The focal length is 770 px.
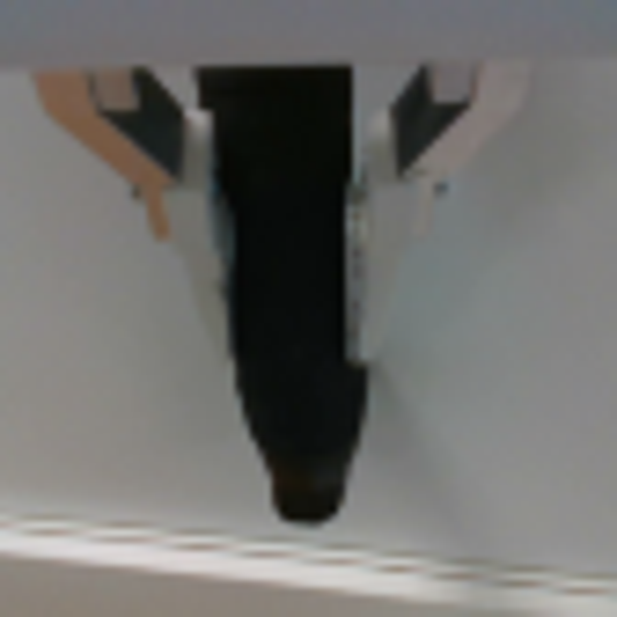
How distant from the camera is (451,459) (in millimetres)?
313

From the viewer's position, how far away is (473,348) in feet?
0.923

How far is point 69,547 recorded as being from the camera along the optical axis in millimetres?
356

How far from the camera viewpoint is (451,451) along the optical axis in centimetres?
31.1

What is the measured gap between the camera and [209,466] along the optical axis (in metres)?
0.329

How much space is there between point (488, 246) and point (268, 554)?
0.179 metres

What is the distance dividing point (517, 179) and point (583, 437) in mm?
113

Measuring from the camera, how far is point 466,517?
0.331 metres

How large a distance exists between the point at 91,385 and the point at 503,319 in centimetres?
16.3

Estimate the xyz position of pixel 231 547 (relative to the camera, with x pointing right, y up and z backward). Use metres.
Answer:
(-0.038, -0.108, -0.350)

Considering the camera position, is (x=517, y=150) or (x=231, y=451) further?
(x=231, y=451)

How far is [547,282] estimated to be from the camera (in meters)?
0.264

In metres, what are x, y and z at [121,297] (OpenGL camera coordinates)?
(-0.072, 0.004, -0.284)

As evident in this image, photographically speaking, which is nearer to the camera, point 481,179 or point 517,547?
point 481,179

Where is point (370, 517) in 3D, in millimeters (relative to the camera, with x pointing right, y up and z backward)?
(24, -91, -337)

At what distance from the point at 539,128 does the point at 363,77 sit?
57 millimetres

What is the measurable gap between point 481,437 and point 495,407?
0.016m

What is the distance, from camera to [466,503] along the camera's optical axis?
1.069 ft

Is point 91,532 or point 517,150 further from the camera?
point 91,532

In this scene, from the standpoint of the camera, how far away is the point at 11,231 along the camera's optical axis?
0.901 feet

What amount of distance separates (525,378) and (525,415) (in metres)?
0.018
